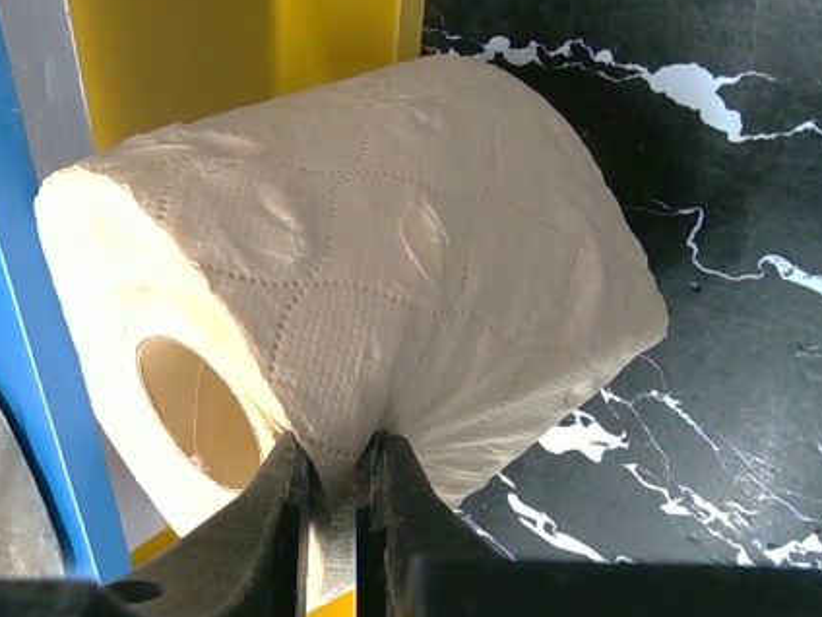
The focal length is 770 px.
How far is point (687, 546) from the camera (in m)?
0.264
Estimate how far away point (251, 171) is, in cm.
13.8
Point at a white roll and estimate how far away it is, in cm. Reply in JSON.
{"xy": [398, 251], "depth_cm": 14.1}
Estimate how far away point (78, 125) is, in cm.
42.0
